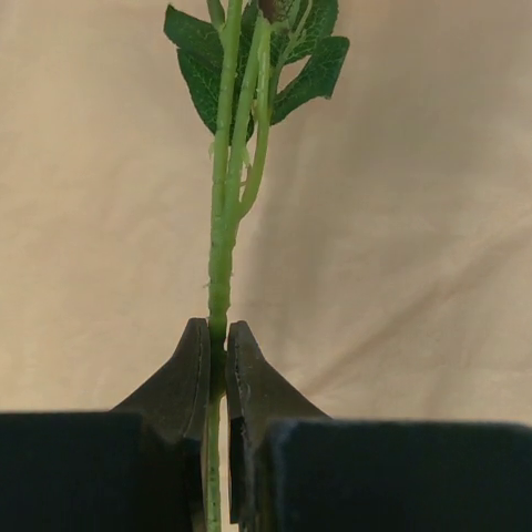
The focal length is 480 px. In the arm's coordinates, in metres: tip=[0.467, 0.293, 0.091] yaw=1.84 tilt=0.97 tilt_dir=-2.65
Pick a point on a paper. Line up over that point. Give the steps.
Paper: at (462, 279)
Going straight down, the gripper lands at: (272, 320)
Offset right in the picture ≈ 0.081 m
Offset up in the picture ≈ 0.018 m
Picture right, in the arm's axes = (cos(yaw), sin(yaw)) = (cos(1.84), sin(1.84)) = (-0.266, 0.964)
Picture up, in the arm's axes = (-sin(yaw), cos(yaw)) = (-0.964, -0.266)
Move = offset right × picture right + offset up × picture up = 0.081 × (-0.266, 0.964) + 0.018 × (-0.964, -0.266) = (-0.039, 0.073) m
New position = tip + move = (0.467, 0.293) + (-0.039, 0.073) = (0.428, 0.366) m
Distance to move = √((-0.039)² + 0.073²) = 0.083 m
Already lined up (within 0.02 m)? 0.083 ≥ 0.02, so no
